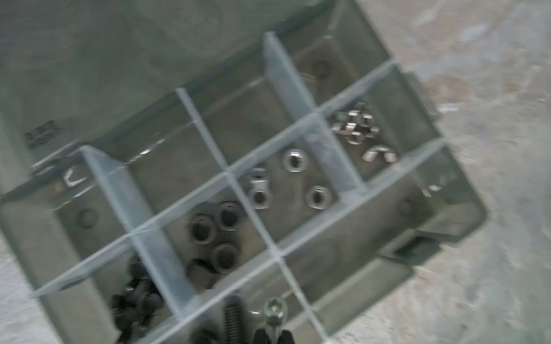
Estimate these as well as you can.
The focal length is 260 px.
Operator: Any idea how far point (169, 35) is from the lid at (81, 50)? Give it in millimeters.
Robot: 77 millimeters.
Operator: distance camera the lid at (81, 50)
Give it in millimeters.
Robot: 234 millimeters.
Operator: Guess how far point (346, 66) is from the lens. Give it in millimeters.
Robot: 249 millimeters.
Operator: How far does point (151, 291) lie from the point of view of this shot? Give it in millimeters.
Robot: 207 millimeters.
Operator: What is the distance between the camera and point (297, 161)? Give it in millimeters.
Robot: 233 millimeters.
